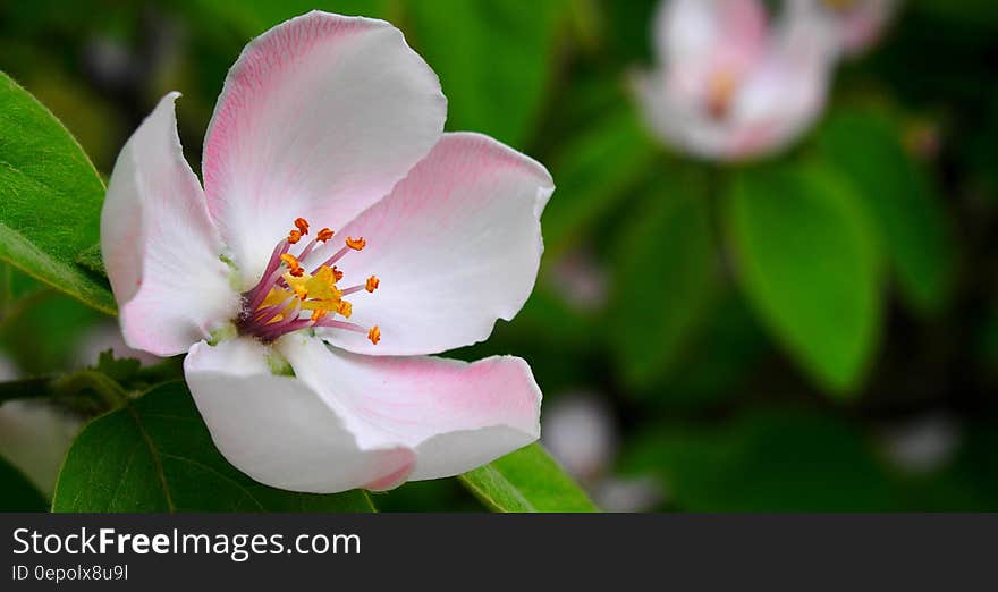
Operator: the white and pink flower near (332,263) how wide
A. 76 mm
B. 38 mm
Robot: B
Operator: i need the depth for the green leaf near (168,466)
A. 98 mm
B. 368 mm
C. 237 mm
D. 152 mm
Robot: D
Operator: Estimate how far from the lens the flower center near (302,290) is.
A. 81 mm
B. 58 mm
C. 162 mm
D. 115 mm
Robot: C
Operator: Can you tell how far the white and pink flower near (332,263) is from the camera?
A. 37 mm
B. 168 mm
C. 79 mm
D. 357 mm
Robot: B
